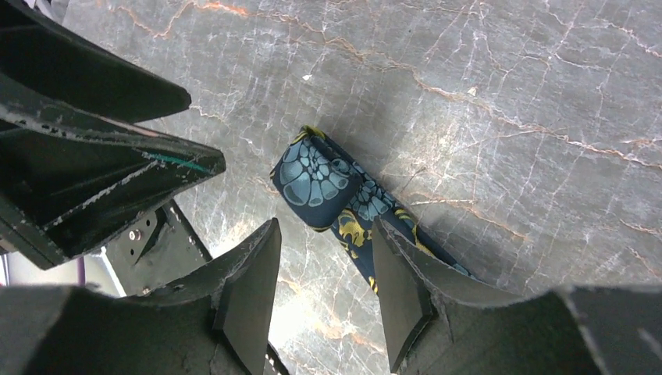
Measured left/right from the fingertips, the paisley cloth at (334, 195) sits 0.004 m right.
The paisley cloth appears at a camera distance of 0.173 m.
